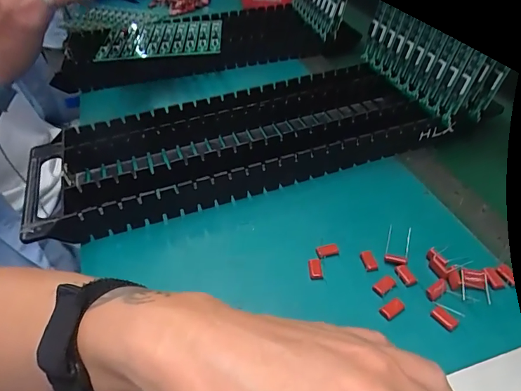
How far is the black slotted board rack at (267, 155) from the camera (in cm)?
41.7
